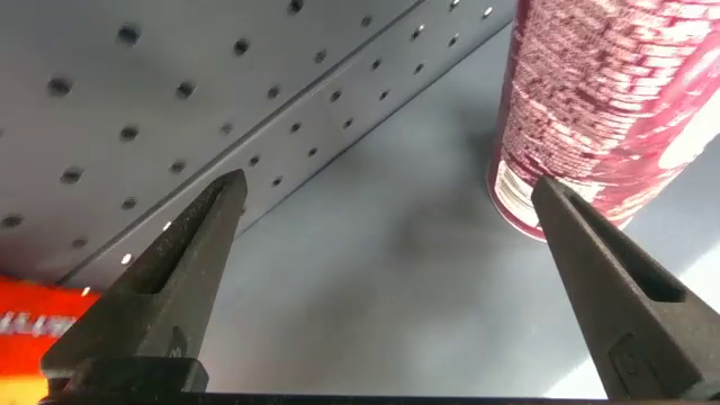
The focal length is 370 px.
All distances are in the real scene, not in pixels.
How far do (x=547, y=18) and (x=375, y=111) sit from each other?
0.384 ft

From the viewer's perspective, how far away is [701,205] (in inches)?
6.39

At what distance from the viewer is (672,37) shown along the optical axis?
7.4 centimetres

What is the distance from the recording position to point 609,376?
8.7 centimetres

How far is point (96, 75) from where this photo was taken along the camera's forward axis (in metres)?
0.11

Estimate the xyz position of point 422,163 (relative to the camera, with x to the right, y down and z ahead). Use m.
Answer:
(0.033, -0.023, 0.198)

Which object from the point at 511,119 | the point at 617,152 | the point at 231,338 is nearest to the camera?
the point at 617,152

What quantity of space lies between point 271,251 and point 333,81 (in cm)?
9.3

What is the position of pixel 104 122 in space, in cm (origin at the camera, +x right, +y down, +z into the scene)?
(-8.6, -2.8, 12.2)

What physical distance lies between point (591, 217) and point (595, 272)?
1.8 centimetres

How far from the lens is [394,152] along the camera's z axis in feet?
0.67

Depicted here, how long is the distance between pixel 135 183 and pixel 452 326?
0.485 ft

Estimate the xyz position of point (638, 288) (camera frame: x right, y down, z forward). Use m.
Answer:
(0.062, 0.018, 0.080)

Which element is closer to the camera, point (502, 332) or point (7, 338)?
point (7, 338)

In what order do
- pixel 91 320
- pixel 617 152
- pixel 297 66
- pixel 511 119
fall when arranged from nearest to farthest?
1. pixel 91 320
2. pixel 617 152
3. pixel 511 119
4. pixel 297 66

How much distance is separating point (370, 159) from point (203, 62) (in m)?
0.10

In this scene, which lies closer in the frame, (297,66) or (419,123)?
(297,66)

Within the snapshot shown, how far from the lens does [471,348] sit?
0.530 ft

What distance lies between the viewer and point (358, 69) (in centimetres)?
17.3

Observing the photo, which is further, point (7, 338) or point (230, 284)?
point (230, 284)

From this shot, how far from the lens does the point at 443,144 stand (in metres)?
0.20

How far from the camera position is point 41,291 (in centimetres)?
14.6

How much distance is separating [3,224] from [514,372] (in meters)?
0.20
